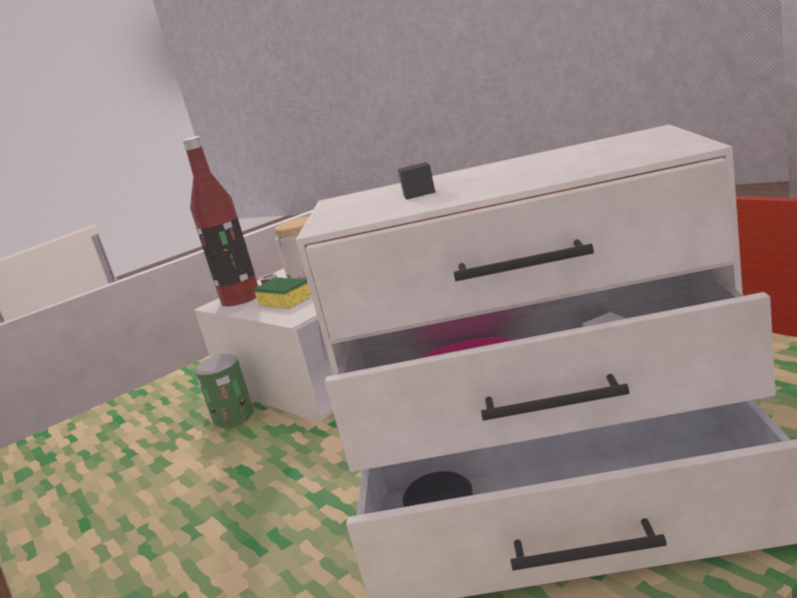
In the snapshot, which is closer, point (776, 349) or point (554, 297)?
point (554, 297)

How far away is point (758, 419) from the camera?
77.4cm

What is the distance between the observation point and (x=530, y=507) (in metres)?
0.706

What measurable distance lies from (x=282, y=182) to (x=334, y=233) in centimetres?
557.1

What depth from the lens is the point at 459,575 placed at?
73.5 centimetres

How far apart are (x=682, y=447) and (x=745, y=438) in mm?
84

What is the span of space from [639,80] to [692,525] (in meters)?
4.020

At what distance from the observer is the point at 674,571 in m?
0.725

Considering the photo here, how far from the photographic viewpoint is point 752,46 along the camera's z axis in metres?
3.873

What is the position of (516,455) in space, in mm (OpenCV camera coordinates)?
(150, 198, 918)

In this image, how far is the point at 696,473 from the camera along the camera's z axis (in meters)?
0.688

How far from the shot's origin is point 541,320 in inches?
36.84

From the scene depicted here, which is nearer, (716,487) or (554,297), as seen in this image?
(716,487)

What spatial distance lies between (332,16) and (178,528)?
4888 millimetres

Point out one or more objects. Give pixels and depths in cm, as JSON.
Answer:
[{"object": "can", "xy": [224, 390], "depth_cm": 122.2}, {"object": "sponge", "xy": [282, 292], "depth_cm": 122.2}]

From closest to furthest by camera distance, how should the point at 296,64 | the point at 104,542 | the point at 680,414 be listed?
the point at 680,414
the point at 104,542
the point at 296,64

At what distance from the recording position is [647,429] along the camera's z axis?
0.901 meters

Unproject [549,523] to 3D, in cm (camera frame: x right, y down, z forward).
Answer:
(14.8, 22.0, 71.1)
